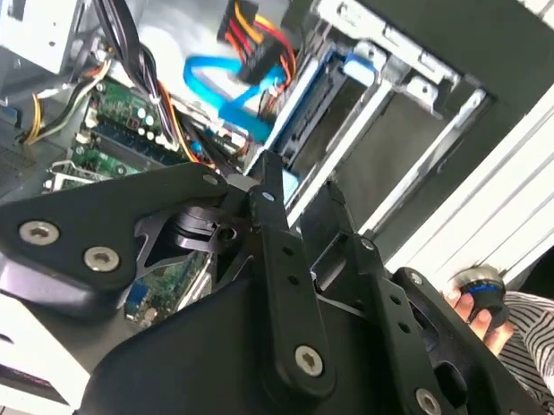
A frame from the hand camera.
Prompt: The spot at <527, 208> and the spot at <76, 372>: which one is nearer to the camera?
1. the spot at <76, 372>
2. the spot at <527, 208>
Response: 1

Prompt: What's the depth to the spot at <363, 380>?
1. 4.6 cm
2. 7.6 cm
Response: 2

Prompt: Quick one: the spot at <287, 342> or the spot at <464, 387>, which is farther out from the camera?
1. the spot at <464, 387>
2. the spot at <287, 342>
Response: 1

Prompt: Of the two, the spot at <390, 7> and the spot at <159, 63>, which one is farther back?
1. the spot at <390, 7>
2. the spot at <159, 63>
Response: 2

